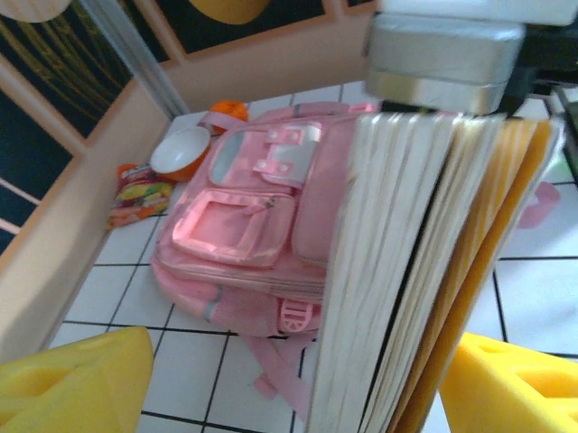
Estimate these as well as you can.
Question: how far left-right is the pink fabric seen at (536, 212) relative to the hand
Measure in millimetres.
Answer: 280 mm to the right

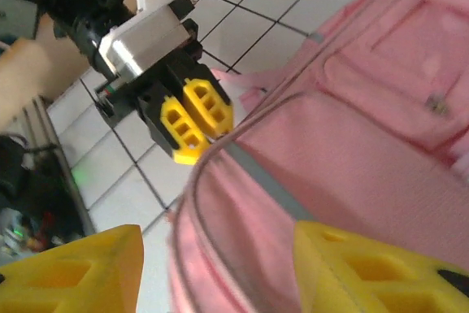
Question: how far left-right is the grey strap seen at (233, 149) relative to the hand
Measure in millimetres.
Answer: 16 mm to the right

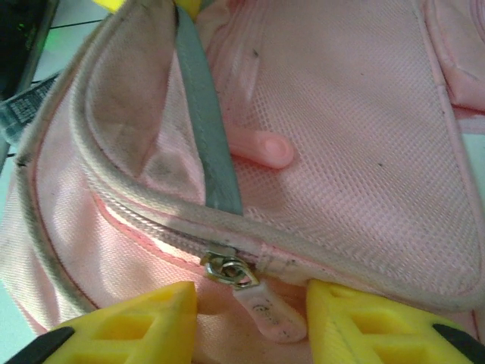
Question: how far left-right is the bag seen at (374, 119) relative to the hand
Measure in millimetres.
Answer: 56 mm to the right

